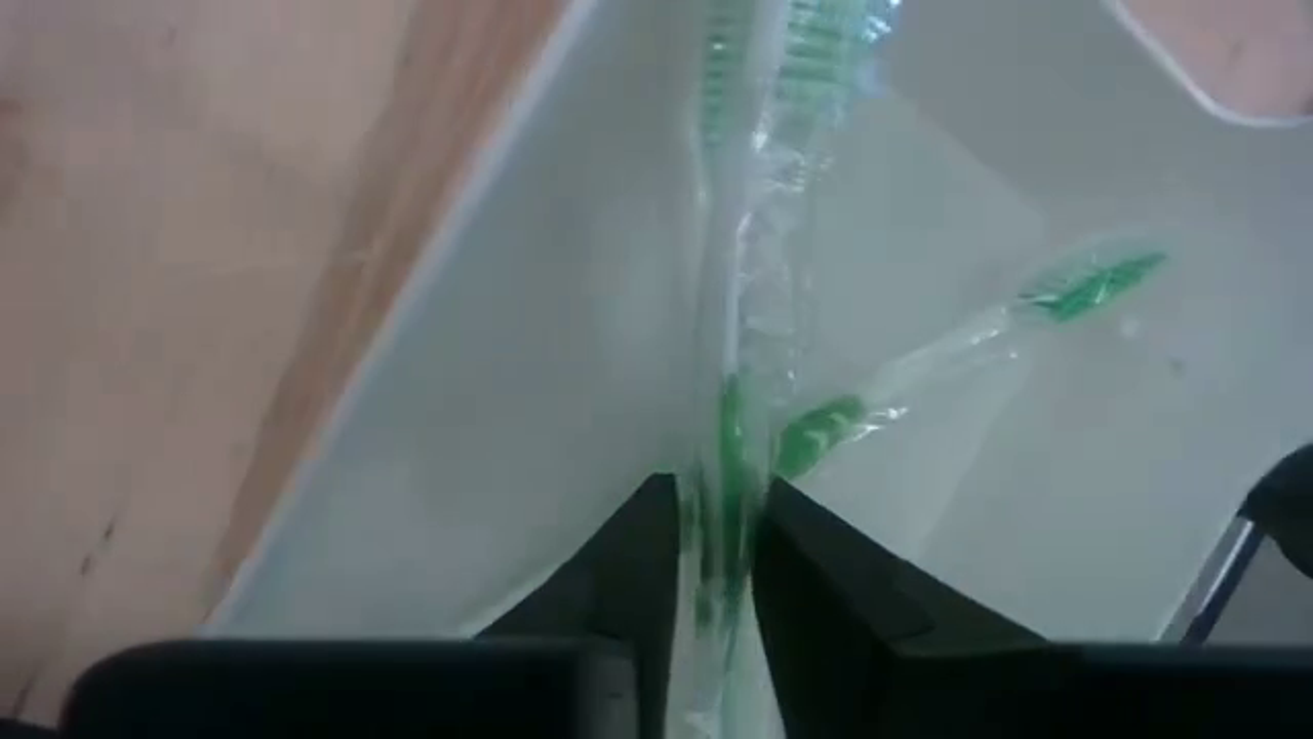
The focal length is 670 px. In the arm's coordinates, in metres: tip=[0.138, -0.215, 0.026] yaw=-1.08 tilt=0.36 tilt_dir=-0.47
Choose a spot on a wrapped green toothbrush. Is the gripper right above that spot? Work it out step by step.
Wrapped green toothbrush: at (743, 245)
Spot straight below the gripper: (650, 435)
Error right in the image ≈ 0.020 m
Error up in the image ≈ 0.042 m
Image right, in the arm's axes = (cos(yaw), sin(yaw)) = (cos(-1.08), sin(-1.08)) = (0.471, -0.882)
Image up, in the arm's axes = (-sin(yaw), cos(yaw)) = (0.882, 0.471)
Move = error right × image right + error up × image up = 0.020 × (0.471, -0.882) + 0.042 × (0.882, 0.471) = (0.046, 0.002) m
New position = tip + move = (0.138, -0.215) + (0.046, 0.002) = (0.184, -0.213) m
Distance to move = √(0.046² + 0.002²) = 0.046 m
Lined up (within 0.02 m)? 0.046 ≥ 0.02, so no
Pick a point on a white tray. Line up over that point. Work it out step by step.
White tray: at (513, 411)
Spot straight below the gripper: (650, 435)
Error right in the image ≈ -0.030 m
Error up in the image ≈ 0.008 m
Image right, in the arm's axes = (cos(yaw), sin(yaw)) = (cos(-1.08), sin(-1.08)) = (0.471, -0.882)
Image up, in the arm's axes = (-sin(yaw), cos(yaw)) = (0.882, 0.471)
Move = error right × image right + error up × image up = -0.030 × (0.471, -0.882) + 0.008 × (0.882, 0.471) = (-0.007, 0.030) m
New position = tip + move = (0.138, -0.215) + (-0.007, 0.030) = (0.131, -0.185) m
Distance to move = √((-0.007)² + 0.030²) = 0.031 m
Lined up before the move (within 0.02 m)? 0.031 ≥ 0.02, so no
